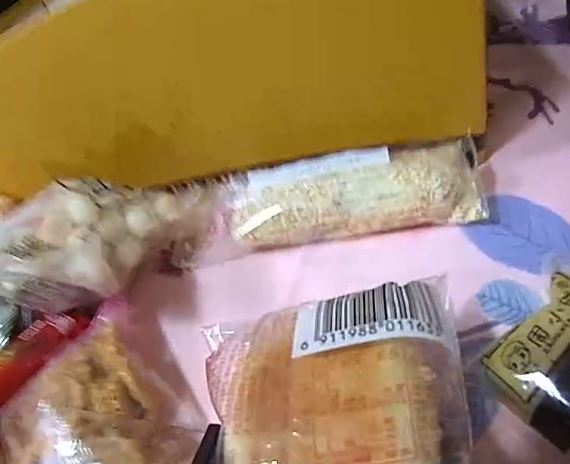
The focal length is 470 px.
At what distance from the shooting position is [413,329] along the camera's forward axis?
10.2cm

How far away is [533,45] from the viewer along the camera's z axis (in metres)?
0.27

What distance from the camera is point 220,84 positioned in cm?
18.1

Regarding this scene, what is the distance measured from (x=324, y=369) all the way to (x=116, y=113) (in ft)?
0.49

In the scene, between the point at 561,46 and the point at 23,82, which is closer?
the point at 23,82

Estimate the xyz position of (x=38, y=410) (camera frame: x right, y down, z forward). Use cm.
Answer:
(-8.7, 5.7, 13.7)

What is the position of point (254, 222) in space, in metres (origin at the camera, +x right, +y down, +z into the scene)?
(-0.012, -0.004, 0.191)

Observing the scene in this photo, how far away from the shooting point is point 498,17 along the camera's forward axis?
0.31 m

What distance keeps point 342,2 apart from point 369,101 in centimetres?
4.5

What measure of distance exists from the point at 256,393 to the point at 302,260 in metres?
0.09

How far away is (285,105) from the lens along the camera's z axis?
187mm

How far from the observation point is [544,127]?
210mm

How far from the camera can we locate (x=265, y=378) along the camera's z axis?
0.352 ft

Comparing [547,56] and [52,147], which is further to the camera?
[547,56]

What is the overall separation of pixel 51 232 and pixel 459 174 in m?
0.16

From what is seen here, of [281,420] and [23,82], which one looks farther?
[23,82]

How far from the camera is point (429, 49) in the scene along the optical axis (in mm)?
162
